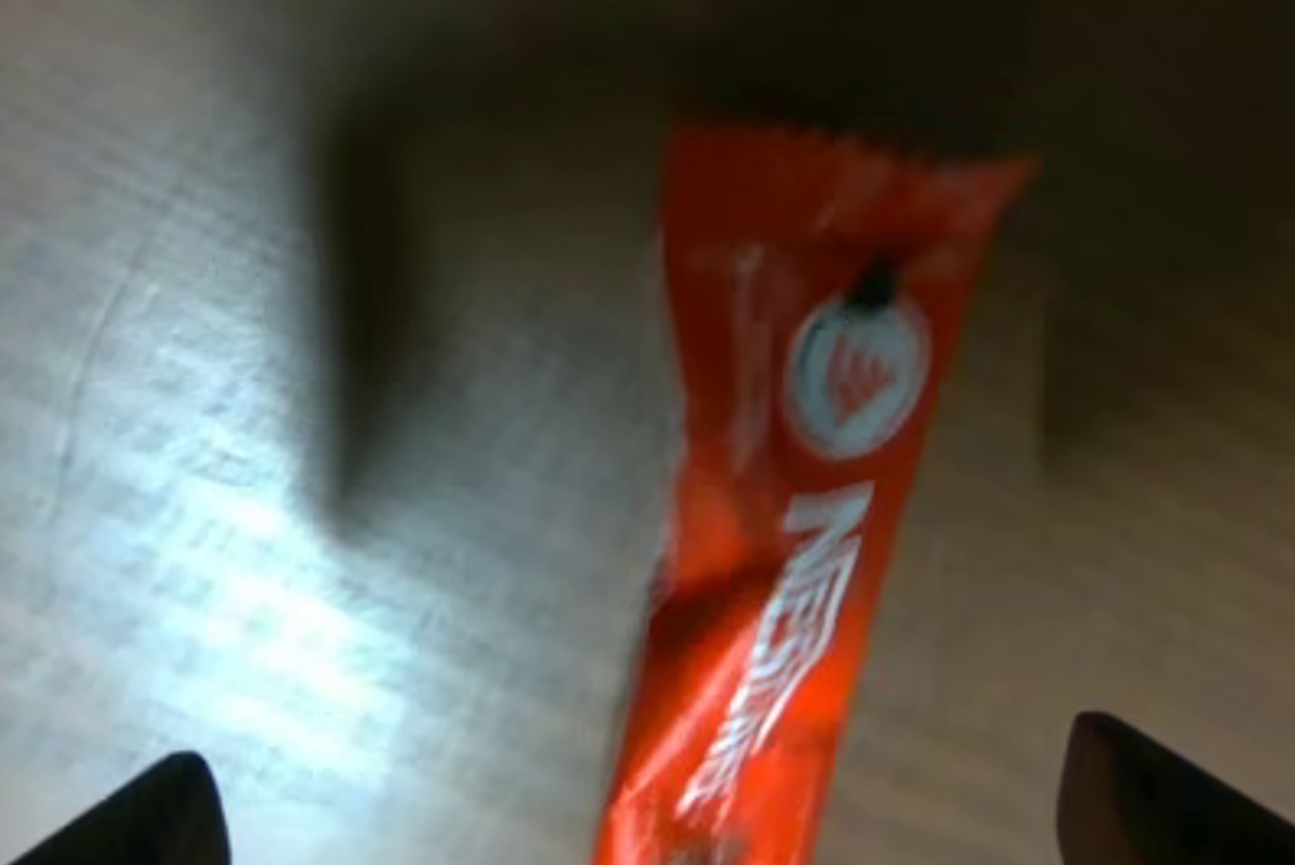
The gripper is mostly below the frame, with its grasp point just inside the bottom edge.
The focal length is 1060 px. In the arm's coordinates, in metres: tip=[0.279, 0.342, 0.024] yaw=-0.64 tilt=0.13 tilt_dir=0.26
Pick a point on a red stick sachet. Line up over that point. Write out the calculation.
Red stick sachet: at (774, 579)
Where the gripper would land: (595, 645)
Error right in the picture ≈ 0.017 m
Error up in the picture ≈ 0.015 m
Picture right, in the arm's axes = (cos(yaw), sin(yaw)) = (cos(-0.64), sin(-0.64)) = (0.802, -0.597)
Picture up, in the arm's axes = (-sin(yaw), cos(yaw)) = (0.597, 0.802)
Move = error right × picture right + error up × picture up = 0.017 × (0.802, -0.597) + 0.015 × (0.597, 0.802) = (0.023, 0.002) m
New position = tip + move = (0.279, 0.342) + (0.023, 0.002) = (0.302, 0.344) m
Distance to move = √(0.023² + 0.002²) = 0.023 m
Lined up before moving (within 0.02 m)? 0.023 ≥ 0.02, so no
